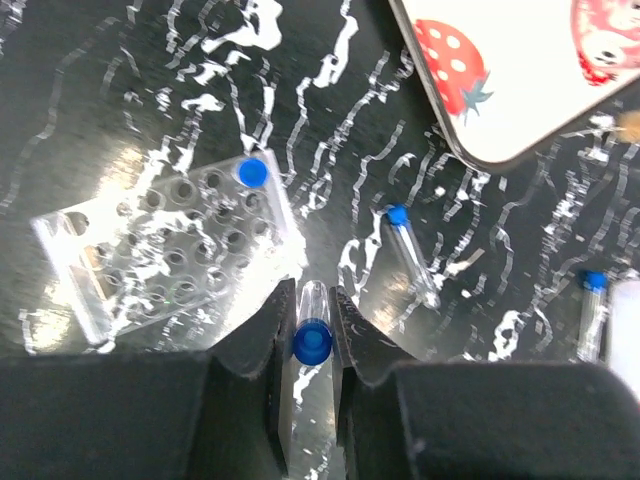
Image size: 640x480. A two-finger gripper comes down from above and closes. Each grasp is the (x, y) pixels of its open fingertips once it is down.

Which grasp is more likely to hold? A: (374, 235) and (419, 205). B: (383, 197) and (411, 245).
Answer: A

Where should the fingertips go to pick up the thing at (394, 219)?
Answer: [[371, 233], [422, 211]]

